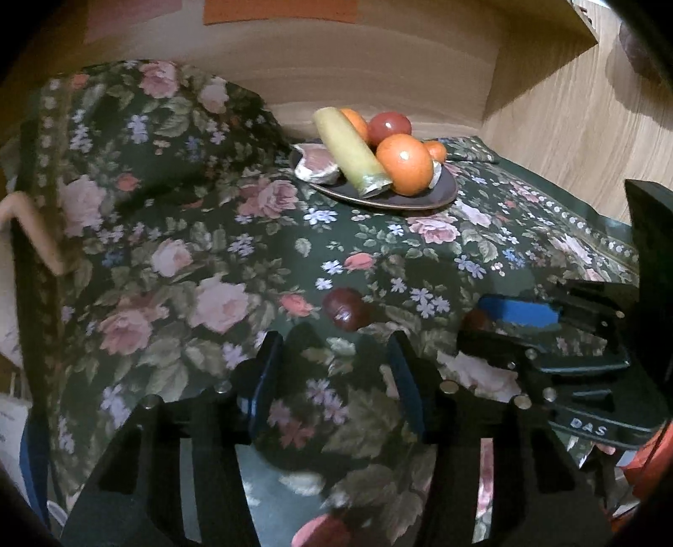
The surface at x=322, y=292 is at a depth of 165 millimeters.
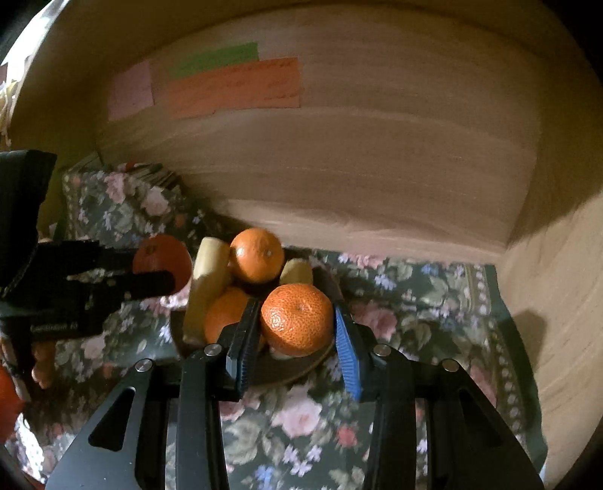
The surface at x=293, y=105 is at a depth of 231 millimeters.
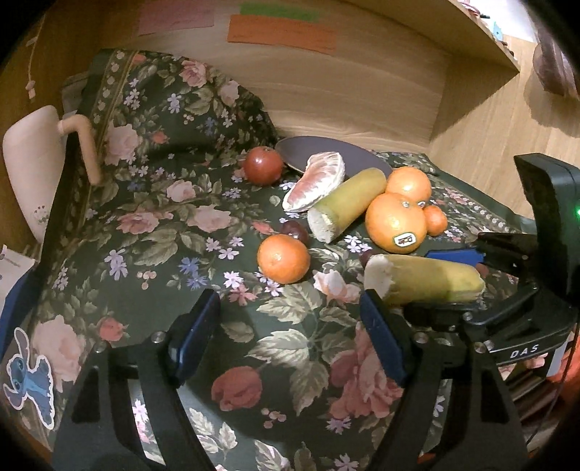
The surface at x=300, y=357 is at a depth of 108 millimeters.
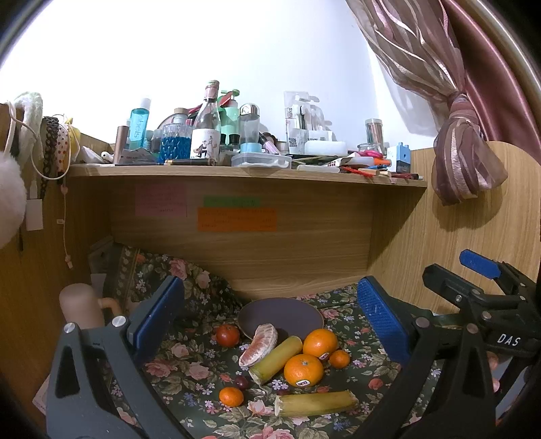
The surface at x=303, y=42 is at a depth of 499 millimeters.
